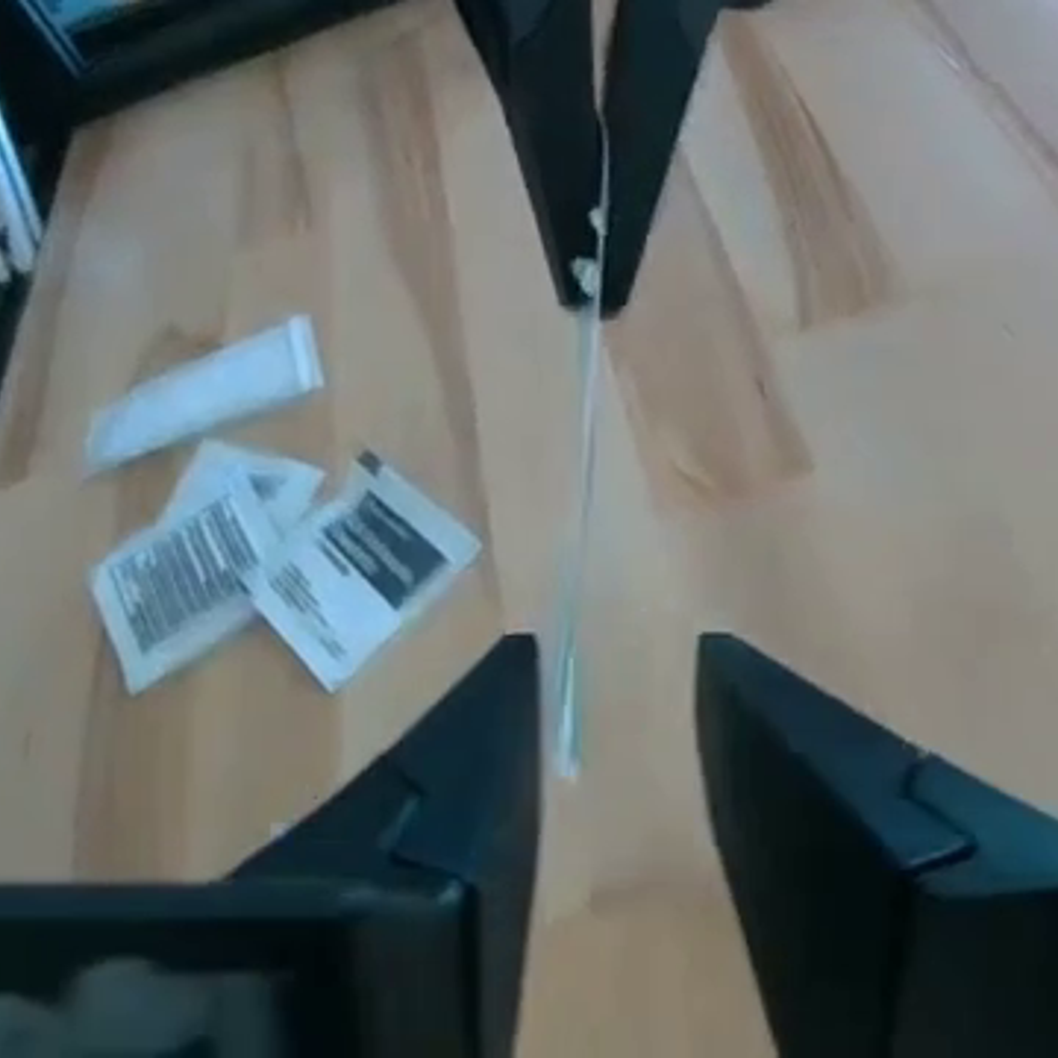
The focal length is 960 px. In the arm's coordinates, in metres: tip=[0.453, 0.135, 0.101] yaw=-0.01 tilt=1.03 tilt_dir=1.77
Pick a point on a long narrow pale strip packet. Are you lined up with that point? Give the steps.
Long narrow pale strip packet: pixel (589, 268)
Spot straight below the gripper: (782, 915)
Error right in the image ~ -0.002 m
Error up in the image ~ 0.064 m
Image right, in the arm's axes = (cos(yaw), sin(yaw)) = (cos(-0.01), sin(-0.01)) = (1.000, -0.010)
Image up, in the arm's axes = (-sin(yaw), cos(yaw)) = (0.010, 1.000)
Move = error right * image right + error up * image up = -0.002 * (1.000, -0.010) + 0.064 * (0.010, 1.000) = (-0.001, 0.064) m
Target = tip + move = (0.453, 0.135) + (-0.001, 0.064) = (0.452, 0.199) m
Distance to move = sqrt((-0.001)**2 + 0.064**2) = 0.064 m
Lined up (within 0.02 m)? 0.064 >= 0.02, so no
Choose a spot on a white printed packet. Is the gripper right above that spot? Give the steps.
White printed packet: pixel (365, 562)
Spot straight below the gripper: (782, 915)
Error right in the image ~ -0.100 m
Error up in the image ~ 0.100 m
Image right, in the arm's axes = (cos(yaw), sin(yaw)) = (cos(-0.01), sin(-0.01)) = (1.000, -0.010)
Image up, in the arm's axes = (-sin(yaw), cos(yaw)) = (0.010, 1.000)
Move = error right * image right + error up * image up = -0.100 * (1.000, -0.010) + 0.100 * (0.010, 1.000) = (-0.099, 0.101) m
Target = tip + move = (0.453, 0.135) + (-0.099, 0.101) = (0.354, 0.236) m
Distance to move = sqrt((-0.099)**2 + 0.101**2) = 0.141 m
Lined up (within 0.02 m)? 0.141 >= 0.02, so no
